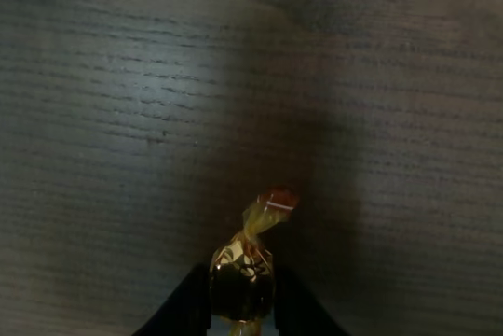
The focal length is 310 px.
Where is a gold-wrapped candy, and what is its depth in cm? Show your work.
Location: (242, 274)
Opposite edges: (216, 251), (272, 265)
Size in the image = √((272 - 216)² + (265 - 251)²) = 58 px
Actual size ≈ 1.7 cm
Depth = focal length · actual size / size in the image = 310 · 1.7 / 58 = 9.1 cm
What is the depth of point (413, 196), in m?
0.093
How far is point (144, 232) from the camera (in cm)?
9.8
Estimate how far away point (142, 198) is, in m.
0.096
